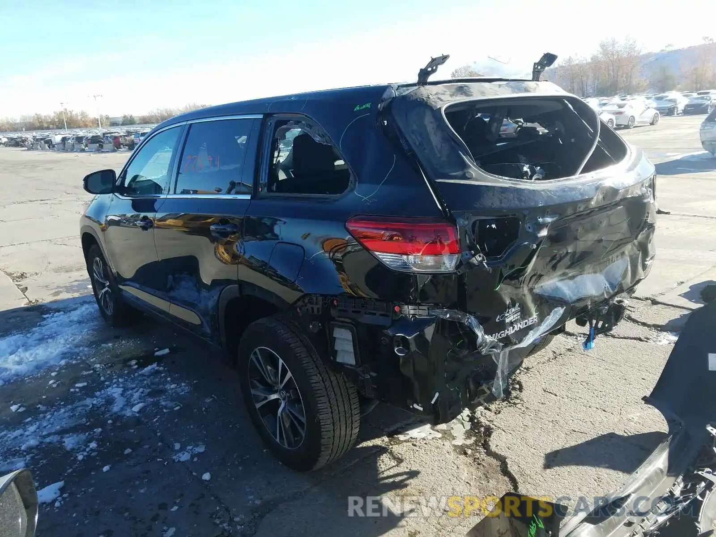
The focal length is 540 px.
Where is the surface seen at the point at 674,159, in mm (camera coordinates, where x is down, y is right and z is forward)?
(-3100, 8969, 15188)

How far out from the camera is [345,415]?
2.62 m

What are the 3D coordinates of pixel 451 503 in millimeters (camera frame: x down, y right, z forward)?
(1153, 460, 2629)

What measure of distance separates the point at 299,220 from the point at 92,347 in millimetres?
3112

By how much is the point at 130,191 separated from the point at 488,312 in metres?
3.29

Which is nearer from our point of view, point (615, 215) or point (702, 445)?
point (702, 445)

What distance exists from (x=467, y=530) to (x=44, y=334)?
172 inches

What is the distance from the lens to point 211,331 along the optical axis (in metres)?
3.36

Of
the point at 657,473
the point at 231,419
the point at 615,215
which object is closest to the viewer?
the point at 657,473

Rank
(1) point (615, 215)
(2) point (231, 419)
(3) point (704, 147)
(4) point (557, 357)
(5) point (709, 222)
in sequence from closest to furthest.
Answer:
(1) point (615, 215)
(2) point (231, 419)
(4) point (557, 357)
(5) point (709, 222)
(3) point (704, 147)

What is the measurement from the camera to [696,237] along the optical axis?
279 inches

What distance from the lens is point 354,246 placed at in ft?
7.47

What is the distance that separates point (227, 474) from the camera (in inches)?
114

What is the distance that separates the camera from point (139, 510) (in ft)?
8.75

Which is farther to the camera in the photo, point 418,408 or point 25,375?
point 25,375

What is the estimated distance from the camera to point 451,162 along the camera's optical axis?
225 cm

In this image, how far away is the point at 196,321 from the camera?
11.5 feet

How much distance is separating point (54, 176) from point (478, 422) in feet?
79.9

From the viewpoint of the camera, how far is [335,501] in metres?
2.68

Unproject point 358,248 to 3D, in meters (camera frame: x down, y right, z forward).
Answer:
(-0.08, 0.00, 2.26)

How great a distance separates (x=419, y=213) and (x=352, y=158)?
0.47 m

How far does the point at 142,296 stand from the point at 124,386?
711mm

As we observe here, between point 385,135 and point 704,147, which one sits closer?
point 385,135
